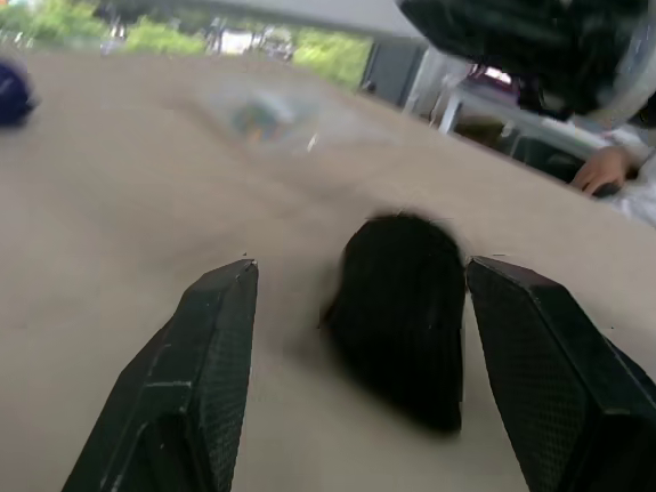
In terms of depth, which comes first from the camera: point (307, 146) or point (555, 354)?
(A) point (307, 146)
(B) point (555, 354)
(B) point (555, 354)

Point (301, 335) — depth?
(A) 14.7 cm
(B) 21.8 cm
(B) 21.8 cm

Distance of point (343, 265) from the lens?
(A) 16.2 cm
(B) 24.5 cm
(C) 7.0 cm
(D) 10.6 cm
(B) 24.5 cm

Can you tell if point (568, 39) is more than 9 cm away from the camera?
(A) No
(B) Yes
(B) Yes

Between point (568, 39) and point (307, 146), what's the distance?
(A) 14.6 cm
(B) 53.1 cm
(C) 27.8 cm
(C) 27.8 cm

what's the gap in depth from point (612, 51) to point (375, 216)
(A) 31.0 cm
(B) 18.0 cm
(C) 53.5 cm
(B) 18.0 cm

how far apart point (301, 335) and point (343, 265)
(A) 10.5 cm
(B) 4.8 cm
(B) 4.8 cm

